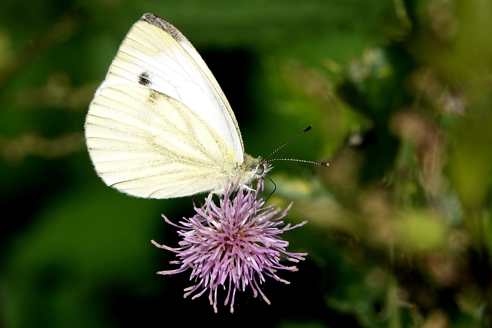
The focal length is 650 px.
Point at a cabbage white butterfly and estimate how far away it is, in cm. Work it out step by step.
Position in the image: (165, 121)
Edges: (120, 46), (213, 192)
Size in pixels = √((213 − 120)² + (192 − 46)²) = 173 px
True size ≈ 2.3 cm
Distance from the camera = focal length × true size / size in pixels = 650 × 2.3 / 173 = 8.6 cm
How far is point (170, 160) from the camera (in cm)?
8.8
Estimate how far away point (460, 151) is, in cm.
7.3
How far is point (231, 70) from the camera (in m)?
0.106
